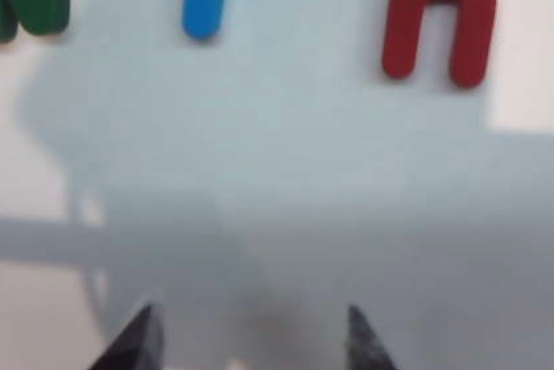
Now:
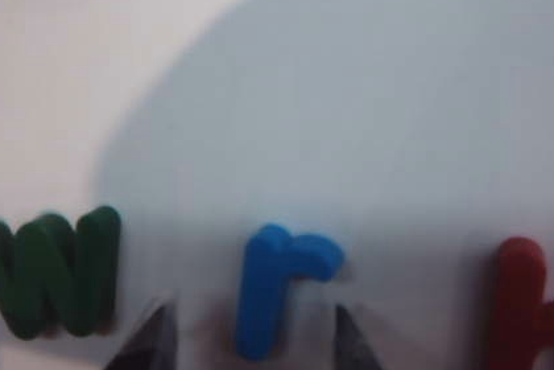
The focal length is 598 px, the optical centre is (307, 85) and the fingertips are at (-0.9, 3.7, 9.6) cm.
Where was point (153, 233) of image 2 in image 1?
out of view
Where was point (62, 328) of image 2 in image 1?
[21, 28]
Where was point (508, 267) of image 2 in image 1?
out of view
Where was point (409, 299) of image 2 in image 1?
out of view
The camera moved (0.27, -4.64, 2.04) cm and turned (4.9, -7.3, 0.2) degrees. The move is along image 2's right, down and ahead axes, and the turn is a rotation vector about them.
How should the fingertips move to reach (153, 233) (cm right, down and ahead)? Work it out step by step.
In image 1: out of view, so can't triangulate
Depth ≈ 11.4 cm
Right of the camera = (x − centre x) × depth ÷ focal length = (153 − 307) × 11.4 ÷ 598 = -2.9 cm
Down from the camera = (y − centre y) × depth ÷ focal length = (233 − 85) × 11.4 ÷ 598 = 2.8 cm
Offset = (right, down, depth) − fingertips = (-2.9, 2.8, 11.4) − (-0.9, 3.7, 9.6) = (-2.0, -0.9, 1.8) cm
Between the fingers? no
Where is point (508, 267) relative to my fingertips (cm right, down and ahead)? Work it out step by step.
In image 1: out of view, so can't triangulate
Depth ≈ 8.9 cm
Right of the camera = (x − centre x) × depth ÷ focal length = (508 − 307) × 8.9 ÷ 598 = 3.0 cm
Down from the camera = (y − centre y) × depth ÷ focal length = (267 − 85) × 8.9 ÷ 598 = 2.7 cm
Offset = (right, down, depth) − fingertips = (3.0, 2.7, 8.9) − (-0.9, 3.7, 9.6) = (3.9, -1.0, -0.7) cm
Between the fingers? maybe
